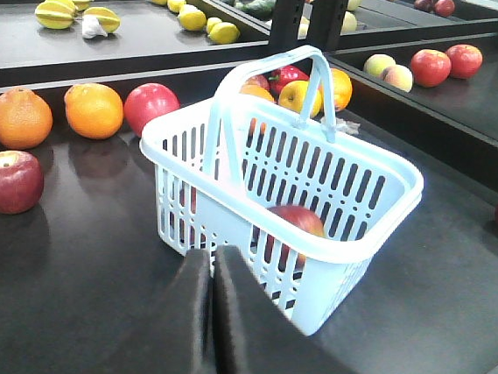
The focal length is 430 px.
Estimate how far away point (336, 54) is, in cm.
105.4
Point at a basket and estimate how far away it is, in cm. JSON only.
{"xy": [233, 155], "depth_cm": 37.7}
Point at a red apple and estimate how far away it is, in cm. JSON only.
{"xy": [431, 66], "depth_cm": 108.1}
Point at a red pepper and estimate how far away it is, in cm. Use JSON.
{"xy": [285, 74], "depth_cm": 93.3}
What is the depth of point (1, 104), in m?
0.658
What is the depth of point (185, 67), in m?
0.975
